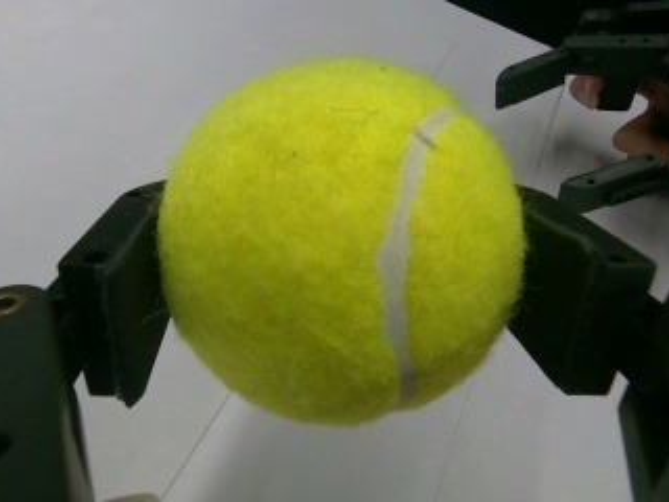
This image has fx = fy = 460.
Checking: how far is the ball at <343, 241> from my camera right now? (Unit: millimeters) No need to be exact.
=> 54mm.
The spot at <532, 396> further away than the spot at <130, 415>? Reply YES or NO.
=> YES.
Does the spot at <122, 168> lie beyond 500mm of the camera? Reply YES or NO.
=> NO.
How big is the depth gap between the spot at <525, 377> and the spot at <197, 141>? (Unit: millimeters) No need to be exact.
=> 162mm.
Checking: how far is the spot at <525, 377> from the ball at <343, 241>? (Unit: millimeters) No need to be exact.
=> 205mm.
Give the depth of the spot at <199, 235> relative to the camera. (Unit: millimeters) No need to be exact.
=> 59mm.
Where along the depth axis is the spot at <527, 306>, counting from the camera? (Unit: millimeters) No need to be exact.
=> 95mm.
